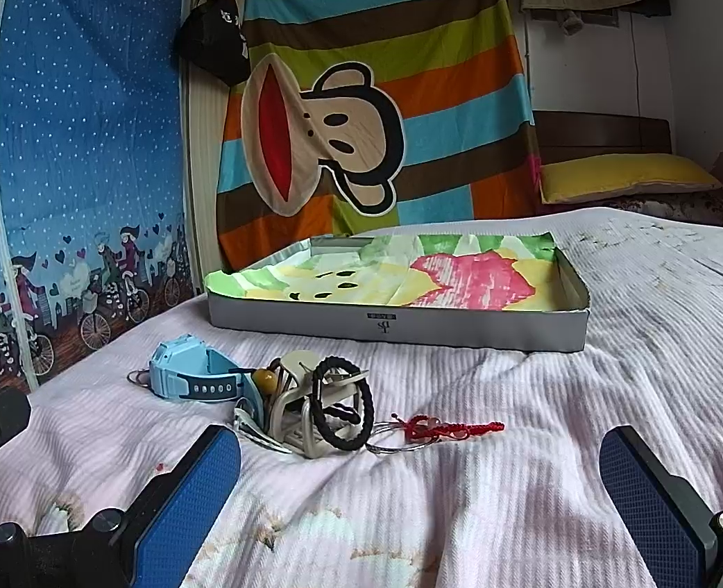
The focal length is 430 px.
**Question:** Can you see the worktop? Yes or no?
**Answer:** No

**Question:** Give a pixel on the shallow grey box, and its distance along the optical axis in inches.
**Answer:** 400,329, 13 inches

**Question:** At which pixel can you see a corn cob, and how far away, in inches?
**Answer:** Can't see any corn cob

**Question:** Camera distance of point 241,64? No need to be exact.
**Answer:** ~55 inches

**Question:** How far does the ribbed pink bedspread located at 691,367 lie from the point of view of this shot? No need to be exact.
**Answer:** ~9 inches

